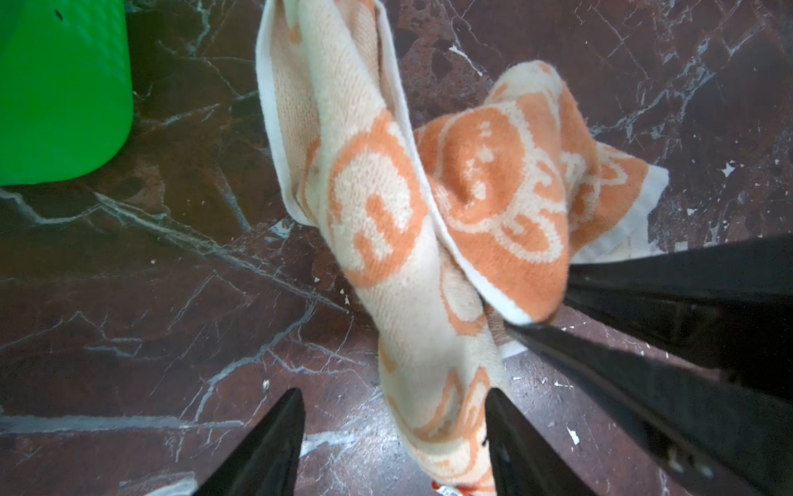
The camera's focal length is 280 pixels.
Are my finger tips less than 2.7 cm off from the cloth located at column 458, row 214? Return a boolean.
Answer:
False
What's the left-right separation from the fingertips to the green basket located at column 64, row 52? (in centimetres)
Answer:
11.4 cm left
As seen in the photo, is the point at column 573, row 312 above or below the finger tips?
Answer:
Above
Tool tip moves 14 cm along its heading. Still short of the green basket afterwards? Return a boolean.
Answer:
False
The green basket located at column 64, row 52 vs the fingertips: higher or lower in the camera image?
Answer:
Higher
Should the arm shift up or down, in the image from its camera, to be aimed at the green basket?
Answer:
Up
